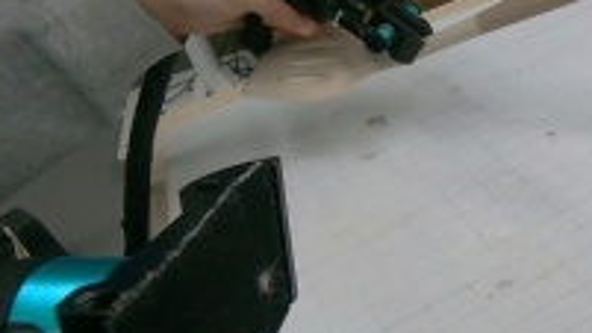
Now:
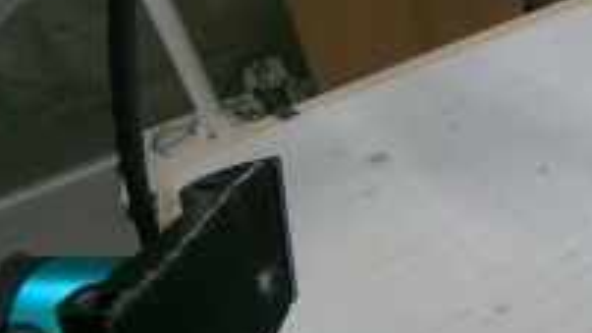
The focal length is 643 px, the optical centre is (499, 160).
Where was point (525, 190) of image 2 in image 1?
[531, 156]
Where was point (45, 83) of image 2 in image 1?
hidden
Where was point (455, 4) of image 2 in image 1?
out of view
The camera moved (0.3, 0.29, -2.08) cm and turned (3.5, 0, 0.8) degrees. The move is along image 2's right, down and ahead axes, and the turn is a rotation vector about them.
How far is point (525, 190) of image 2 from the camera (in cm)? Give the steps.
Same point in image 1: (531, 156)
Lens distortion: small
Corrected for the turn = (531, 156) rotated by (-3.5, 0, -0.8) degrees = (531, 195)
Shift in x = 531 - 525 = 6 px, too small to triangulate
Estimated depth ≈ 44.7 cm
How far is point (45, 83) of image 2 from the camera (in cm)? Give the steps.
Same point in image 1: hidden, so can't triangulate
Estimated depth ≈ 272.1 cm
